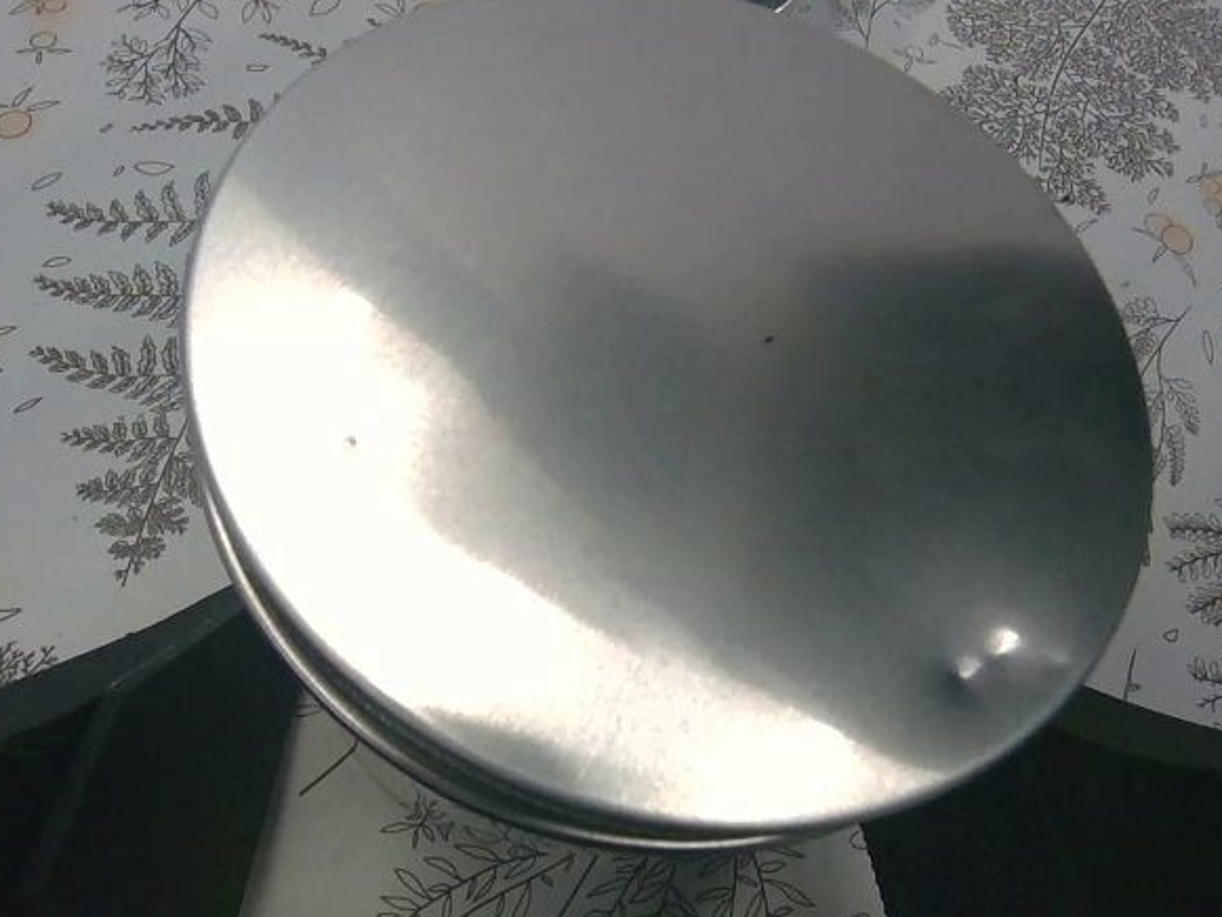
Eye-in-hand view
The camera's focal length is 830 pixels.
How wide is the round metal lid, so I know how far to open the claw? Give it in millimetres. It's about 83 millimeters across.
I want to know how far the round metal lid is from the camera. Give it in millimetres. Maybe 68 millimeters.
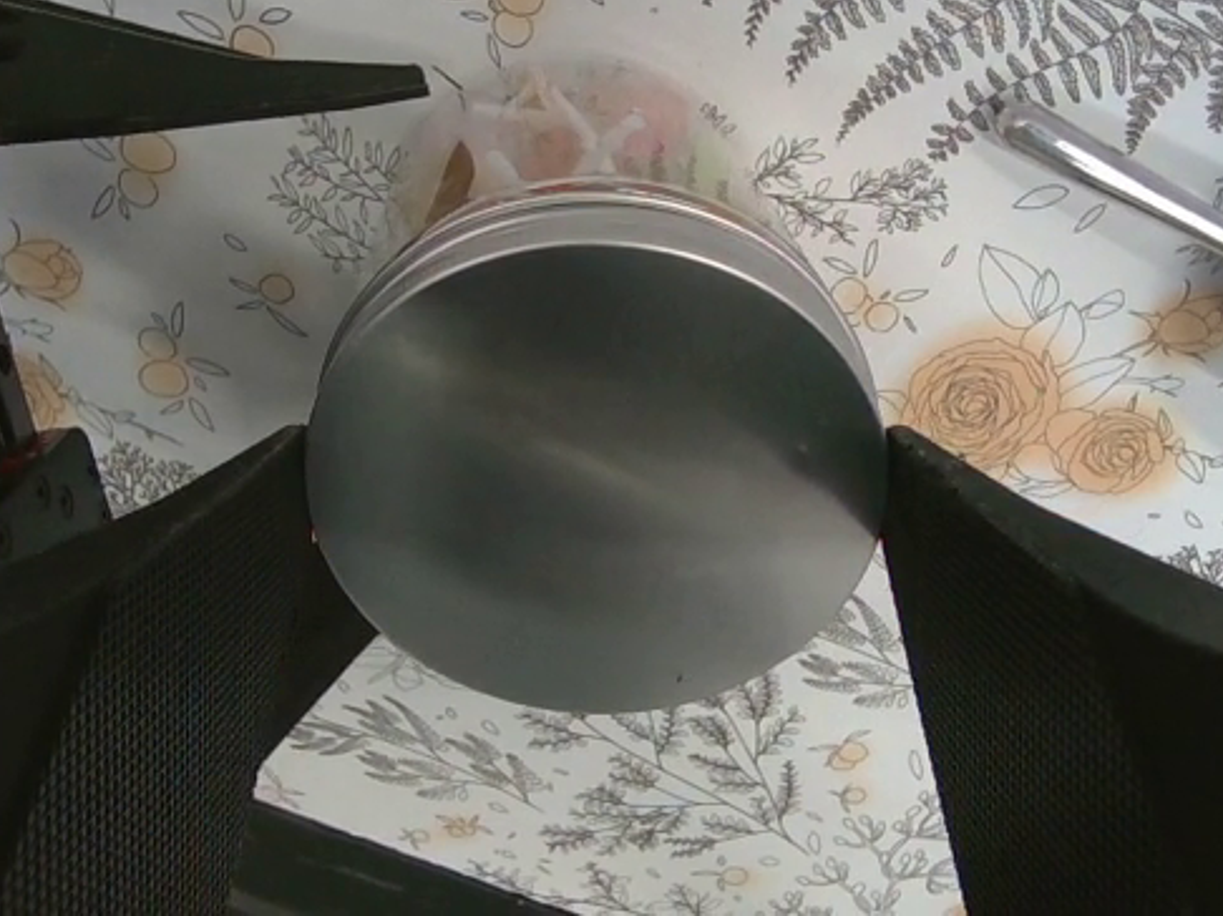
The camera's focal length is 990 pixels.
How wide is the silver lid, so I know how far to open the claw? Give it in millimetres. It's about 79 millimeters across.
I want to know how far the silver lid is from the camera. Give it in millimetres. Maybe 135 millimeters.
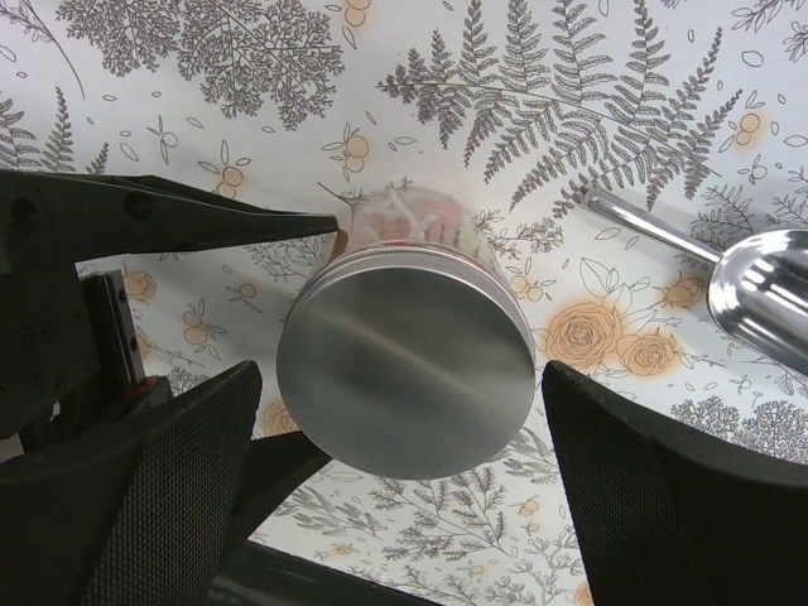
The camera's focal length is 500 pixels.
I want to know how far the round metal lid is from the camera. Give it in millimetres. Maybe 156 millimeters.
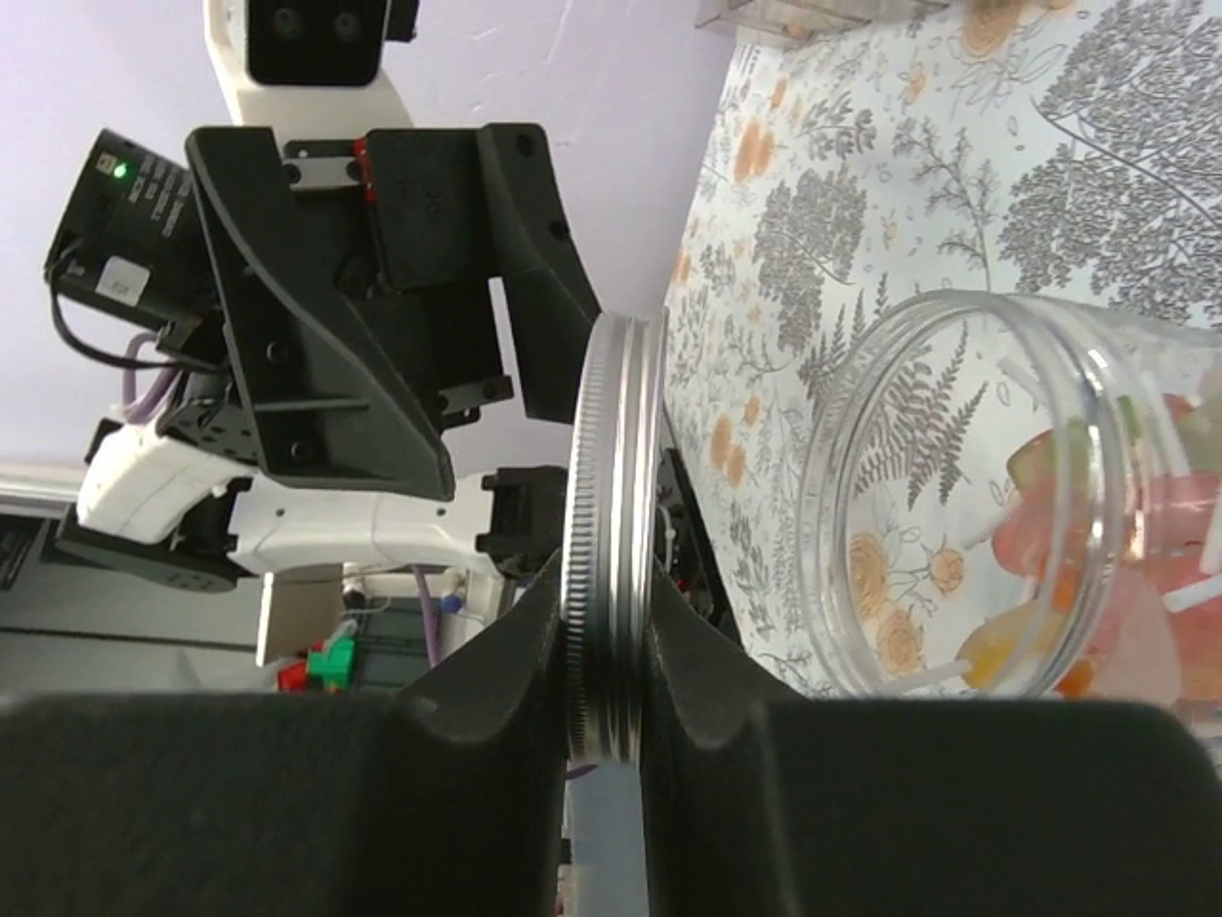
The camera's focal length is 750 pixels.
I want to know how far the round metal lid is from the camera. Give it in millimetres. Maybe 111 millimeters.
